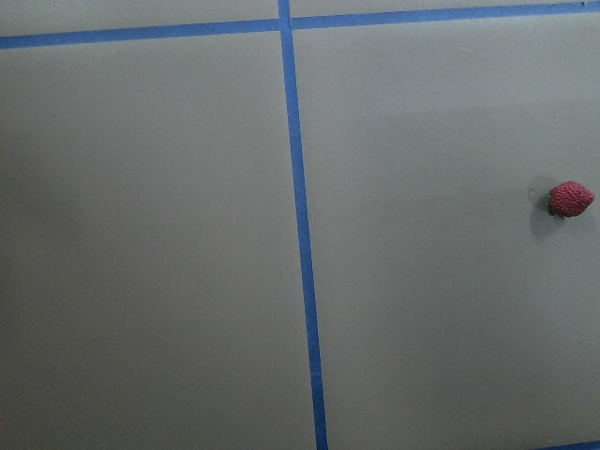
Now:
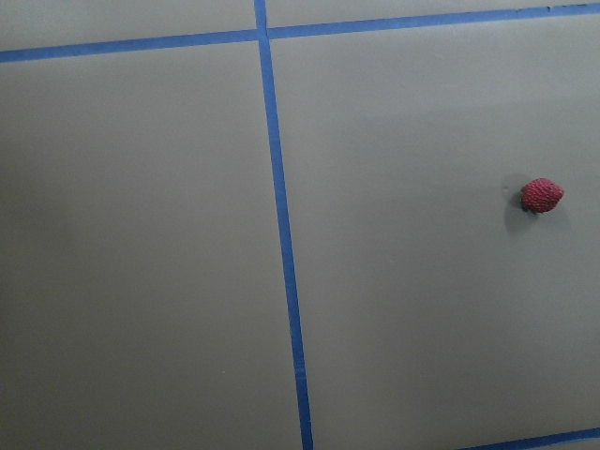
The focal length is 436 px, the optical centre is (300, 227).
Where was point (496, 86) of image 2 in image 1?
[526, 84]
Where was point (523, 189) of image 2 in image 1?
[551, 193]
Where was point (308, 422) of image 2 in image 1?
[323, 427]
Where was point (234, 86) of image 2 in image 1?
[254, 78]
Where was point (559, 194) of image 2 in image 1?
[589, 199]
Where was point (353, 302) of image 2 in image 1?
[373, 305]
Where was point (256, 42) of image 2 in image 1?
[278, 32]
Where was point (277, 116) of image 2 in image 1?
[299, 111]
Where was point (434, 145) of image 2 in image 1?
[460, 144]
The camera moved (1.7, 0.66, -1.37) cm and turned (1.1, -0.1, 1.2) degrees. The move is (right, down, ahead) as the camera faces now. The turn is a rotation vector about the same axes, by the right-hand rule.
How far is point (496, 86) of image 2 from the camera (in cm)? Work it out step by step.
Same point in image 1: (526, 84)
Lens distortion: small
With the camera's turn undone = (526, 84) rotated by (-1.1, 0.1, -1.2) degrees = (523, 88)
Disparity in x = 523 - 496 = 27 px
Pixels from centre = 523 - 300 = 223 px
Depth = (focal length · move right - pixels from centre · move ahead) / disparity = (436 · 1.7 - 223 · (-1.37)) / 27 = (741.2 - (-305.51)) / 27 = 1046.71 / 27 = 38.8 cm
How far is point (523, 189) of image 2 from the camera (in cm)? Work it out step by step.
Same point in image 1: (551, 193)
Lens distortion: small
With the camera's turn undone = (551, 193) rotated by (-1.1, 0.1, -1.2) degrees = (551, 196)
Disparity in x = 551 - 523 = 28 px
Pixels from centre = 551 - 300 = 251 px
Depth = (focal length · move right - pixels from centre · move ahead) / disparity = (436 · 1.7 - 251 · (-1.37)) / 28 = (741.2 - (-343.87)) / 28 = 1085.07 / 28 = 38.8 cm
